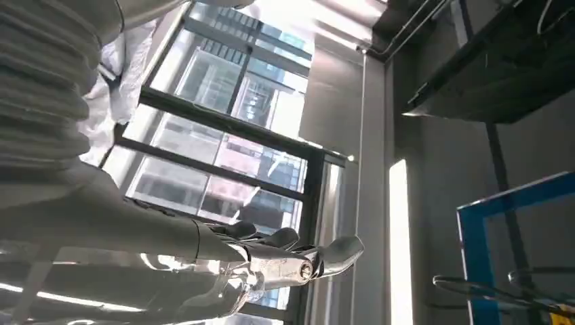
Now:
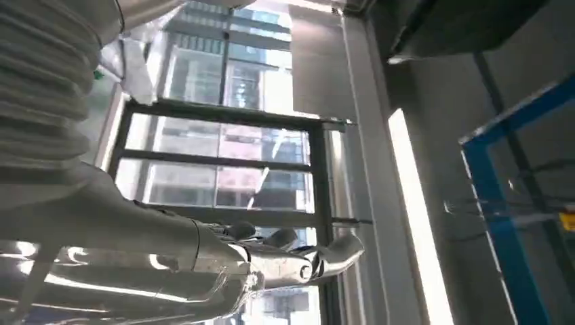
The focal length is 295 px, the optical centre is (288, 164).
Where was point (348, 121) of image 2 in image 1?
[350, 158]
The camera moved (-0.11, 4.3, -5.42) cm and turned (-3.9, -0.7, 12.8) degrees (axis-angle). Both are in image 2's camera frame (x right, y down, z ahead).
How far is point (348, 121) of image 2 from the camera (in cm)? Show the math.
In image 1: (350, 158)
Lens distortion: small
With the camera's turn undone = (350, 158) rotated by (3.9, 0.7, -12.8) degrees = (349, 124)
Disparity in y = 124 − 121 = 3 px, too small to triangulate
Depth by eye ≈ 369.3 cm
